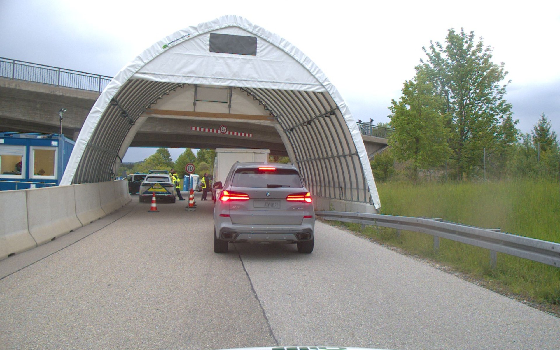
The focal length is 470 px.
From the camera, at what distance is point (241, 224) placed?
27.9 ft

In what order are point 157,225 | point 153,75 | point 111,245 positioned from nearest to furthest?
point 111,245 < point 157,225 < point 153,75

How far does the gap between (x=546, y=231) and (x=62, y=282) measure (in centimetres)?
884

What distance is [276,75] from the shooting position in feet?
53.6

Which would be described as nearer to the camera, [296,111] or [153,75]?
[153,75]

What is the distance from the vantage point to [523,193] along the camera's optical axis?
1333 centimetres

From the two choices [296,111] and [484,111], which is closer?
[296,111]

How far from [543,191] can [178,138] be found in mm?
34693

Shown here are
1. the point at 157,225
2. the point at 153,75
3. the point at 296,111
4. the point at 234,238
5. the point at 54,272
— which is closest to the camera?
the point at 54,272

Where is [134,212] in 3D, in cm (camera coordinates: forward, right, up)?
(1865, -595, -151)

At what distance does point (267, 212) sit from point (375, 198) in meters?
9.25

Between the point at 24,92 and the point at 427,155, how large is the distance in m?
23.9

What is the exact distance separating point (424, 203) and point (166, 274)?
10.6 meters

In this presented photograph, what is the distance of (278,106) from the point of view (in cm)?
2472

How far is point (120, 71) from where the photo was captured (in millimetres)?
15093

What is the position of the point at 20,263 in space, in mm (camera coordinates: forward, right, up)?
(8082, -4536, -1496)

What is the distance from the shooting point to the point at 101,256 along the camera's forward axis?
8729 mm

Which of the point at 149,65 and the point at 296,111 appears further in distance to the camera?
the point at 296,111

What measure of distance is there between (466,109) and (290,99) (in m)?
17.0

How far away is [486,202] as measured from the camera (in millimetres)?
12458

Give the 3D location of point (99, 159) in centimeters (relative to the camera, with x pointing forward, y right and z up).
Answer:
(1972, -774, 49)

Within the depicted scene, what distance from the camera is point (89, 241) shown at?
10641 millimetres

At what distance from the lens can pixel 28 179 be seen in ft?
59.0
